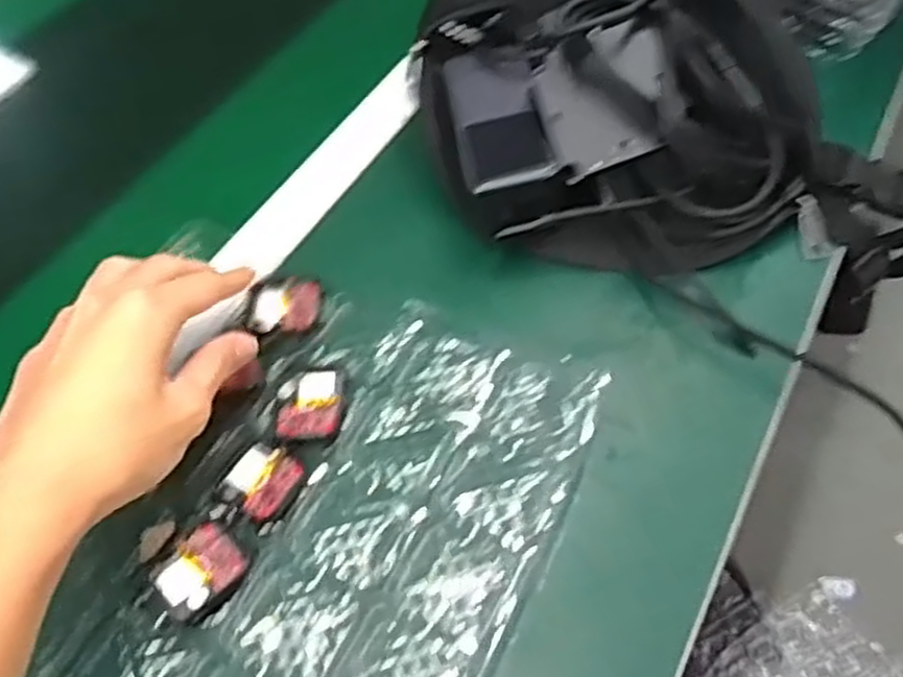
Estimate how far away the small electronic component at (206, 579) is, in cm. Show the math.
Opposite edges: (167, 615), (243, 548)
Real size: about 4.8 cm
Size in the image = sqrt((243 - 167)^2 + (615 - 548)^2) = 101 px
Focal length: about 820 px
Depth = focal length * real size / size in the image = 820 * 4.8 / 101 = 39.0 cm
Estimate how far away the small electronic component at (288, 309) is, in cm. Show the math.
Opposite edges: (246, 307), (321, 307)
Real size: about 4.3 cm
Size in the image = 321 - 246 = 75 px
Depth = focal length * real size / size in the image = 820 * 4.3 / 75 = 47.0 cm
